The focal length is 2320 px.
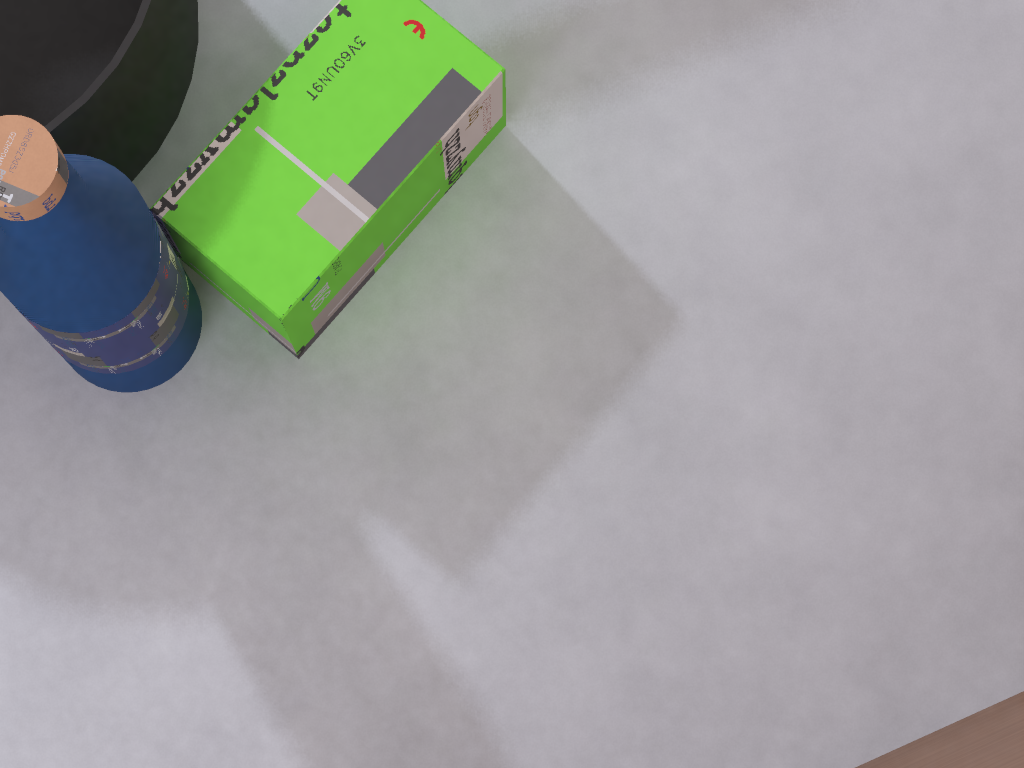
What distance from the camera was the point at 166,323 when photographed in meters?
0.884

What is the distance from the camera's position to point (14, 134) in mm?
728

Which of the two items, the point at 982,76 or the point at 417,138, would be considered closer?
the point at 417,138

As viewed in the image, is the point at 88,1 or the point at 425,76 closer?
the point at 425,76

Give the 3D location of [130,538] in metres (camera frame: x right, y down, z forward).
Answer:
(-0.154, 0.062, 0.936)

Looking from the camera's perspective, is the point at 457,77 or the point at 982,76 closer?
the point at 457,77

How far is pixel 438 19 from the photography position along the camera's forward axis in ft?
2.952

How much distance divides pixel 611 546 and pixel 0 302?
27.0 centimetres

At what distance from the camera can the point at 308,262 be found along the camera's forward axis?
0.881 m

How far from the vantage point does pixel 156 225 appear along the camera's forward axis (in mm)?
839

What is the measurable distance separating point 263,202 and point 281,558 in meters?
0.148

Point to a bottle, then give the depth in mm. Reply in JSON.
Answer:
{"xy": [91, 264], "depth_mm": 791}

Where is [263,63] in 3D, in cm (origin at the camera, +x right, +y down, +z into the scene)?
(-10.4, -13.4, 97.4)

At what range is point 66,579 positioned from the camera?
93.3cm

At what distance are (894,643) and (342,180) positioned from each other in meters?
0.286

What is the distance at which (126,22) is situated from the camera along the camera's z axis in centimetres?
97.2

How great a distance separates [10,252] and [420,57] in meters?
0.193

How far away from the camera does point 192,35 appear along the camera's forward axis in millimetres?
957
